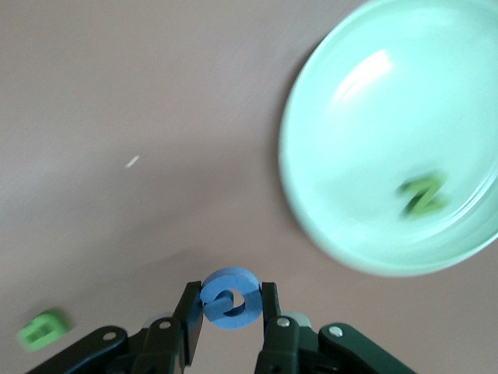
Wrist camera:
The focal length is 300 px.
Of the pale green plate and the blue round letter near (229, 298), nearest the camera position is the blue round letter.
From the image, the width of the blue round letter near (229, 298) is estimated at 2.9 cm.
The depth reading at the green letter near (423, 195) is 23.7 cm.
